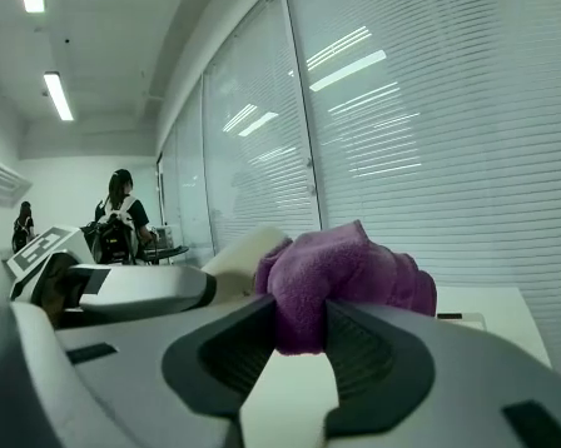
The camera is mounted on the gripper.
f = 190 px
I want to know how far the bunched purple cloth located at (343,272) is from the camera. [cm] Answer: 9.9 centimeters
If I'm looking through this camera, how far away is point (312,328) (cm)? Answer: 9.9 centimeters
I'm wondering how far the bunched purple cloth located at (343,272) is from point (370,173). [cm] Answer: 54.7 centimeters
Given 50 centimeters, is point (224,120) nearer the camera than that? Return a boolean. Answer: False
